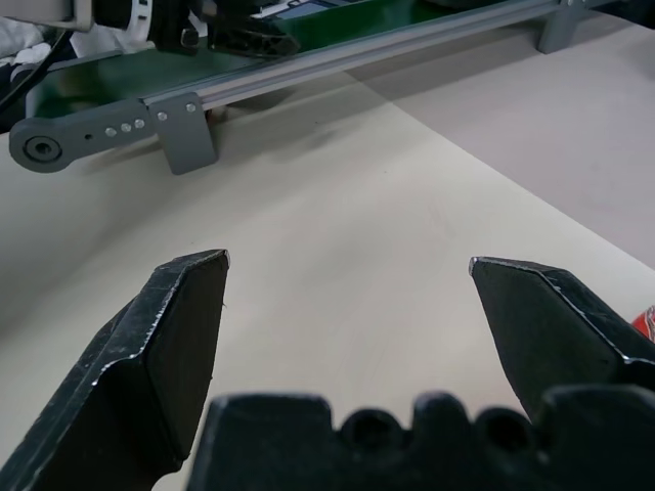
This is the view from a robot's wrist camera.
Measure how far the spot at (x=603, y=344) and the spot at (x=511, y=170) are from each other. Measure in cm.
Approximately 29.7cm.

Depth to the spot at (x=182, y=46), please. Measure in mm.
That's 287mm.

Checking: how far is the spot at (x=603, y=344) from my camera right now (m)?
I'd estimate 0.061m.

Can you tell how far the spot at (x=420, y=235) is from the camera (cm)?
Its depth is about 28.1cm.

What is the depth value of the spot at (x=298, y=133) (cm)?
About 38.3cm.

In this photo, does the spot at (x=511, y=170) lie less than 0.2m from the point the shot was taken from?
No

